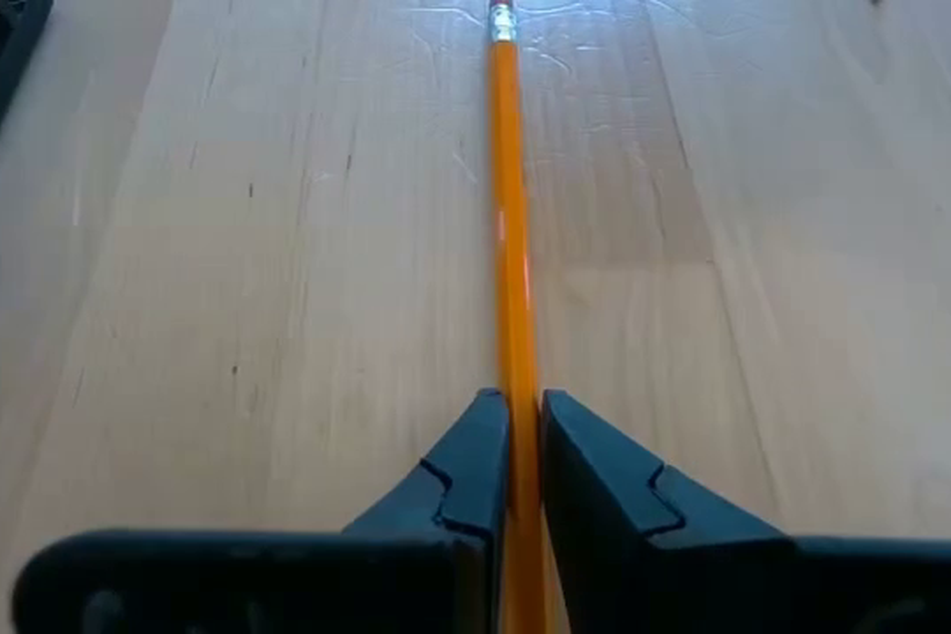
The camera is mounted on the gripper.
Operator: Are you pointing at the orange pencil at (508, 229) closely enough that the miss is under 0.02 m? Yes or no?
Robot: No.
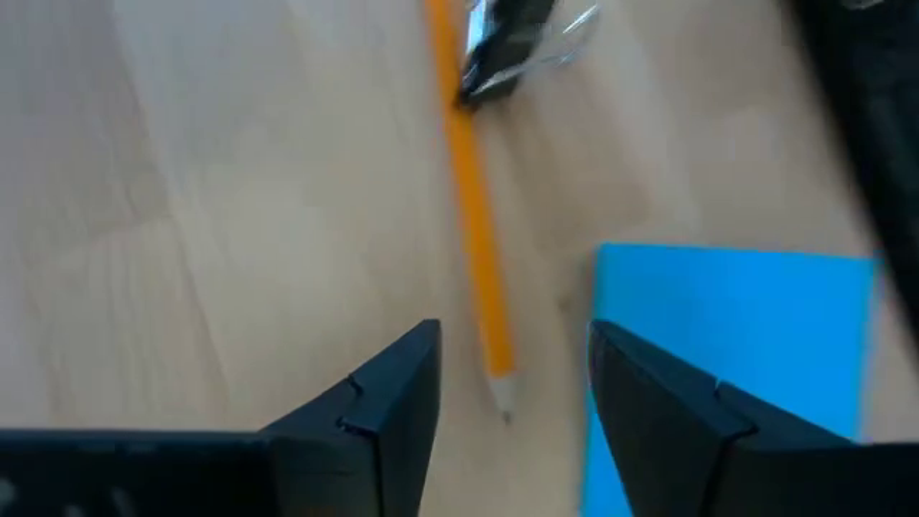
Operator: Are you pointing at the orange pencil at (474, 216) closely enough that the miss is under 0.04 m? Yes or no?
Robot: Yes.
